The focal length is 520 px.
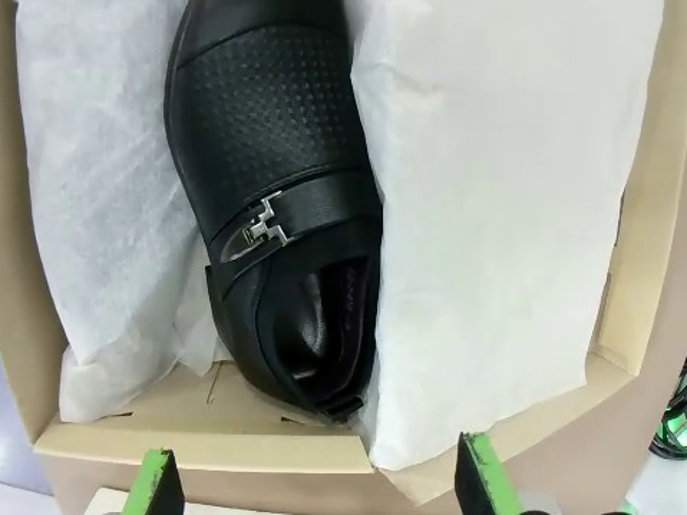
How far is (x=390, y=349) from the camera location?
9.39 inches

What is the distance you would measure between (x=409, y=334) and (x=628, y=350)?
223mm

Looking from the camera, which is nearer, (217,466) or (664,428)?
(217,466)

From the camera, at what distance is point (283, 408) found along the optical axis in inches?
12.76

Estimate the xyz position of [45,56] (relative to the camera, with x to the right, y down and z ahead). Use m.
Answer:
(-0.153, -0.107, 0.226)

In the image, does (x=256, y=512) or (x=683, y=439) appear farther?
(x=683, y=439)

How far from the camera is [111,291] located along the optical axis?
275 millimetres

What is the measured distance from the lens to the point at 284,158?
239 mm

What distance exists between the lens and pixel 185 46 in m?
0.238

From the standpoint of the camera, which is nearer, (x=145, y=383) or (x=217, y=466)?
(x=217, y=466)

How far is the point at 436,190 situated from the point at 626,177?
164mm

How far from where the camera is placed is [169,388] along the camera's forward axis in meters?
0.342

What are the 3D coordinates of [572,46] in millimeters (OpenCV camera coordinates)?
(117, -109, 234)

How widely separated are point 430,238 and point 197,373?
0.703 feet

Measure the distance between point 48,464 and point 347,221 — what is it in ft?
1.345

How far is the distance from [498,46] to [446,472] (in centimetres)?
22.9

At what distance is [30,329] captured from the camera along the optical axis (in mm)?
281

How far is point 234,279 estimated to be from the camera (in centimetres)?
25.8

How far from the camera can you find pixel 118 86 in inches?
9.59

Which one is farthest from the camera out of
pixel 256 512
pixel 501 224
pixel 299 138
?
pixel 256 512

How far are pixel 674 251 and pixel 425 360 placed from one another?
0.252 m

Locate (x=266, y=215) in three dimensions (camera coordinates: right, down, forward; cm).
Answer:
(-3.6, -2.0, 24.2)

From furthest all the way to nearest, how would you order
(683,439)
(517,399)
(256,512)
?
(683,439), (256,512), (517,399)
